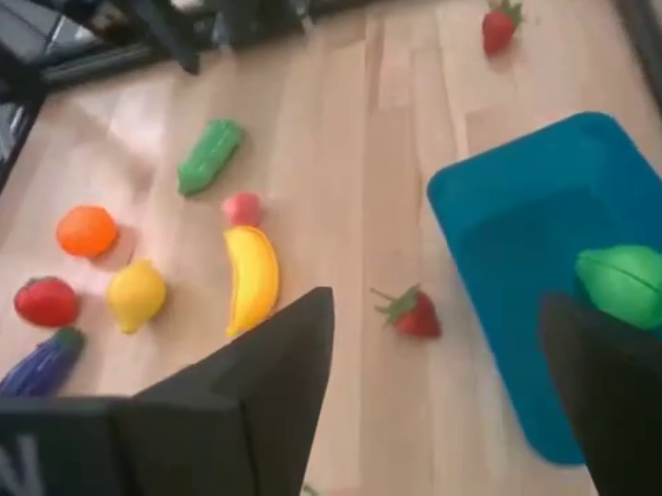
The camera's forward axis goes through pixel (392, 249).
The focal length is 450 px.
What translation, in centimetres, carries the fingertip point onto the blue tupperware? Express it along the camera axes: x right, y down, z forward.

(11.6, -5.7, 22.2)

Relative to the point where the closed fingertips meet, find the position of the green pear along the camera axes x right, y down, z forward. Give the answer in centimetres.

(12.5, -0.1, 14.4)

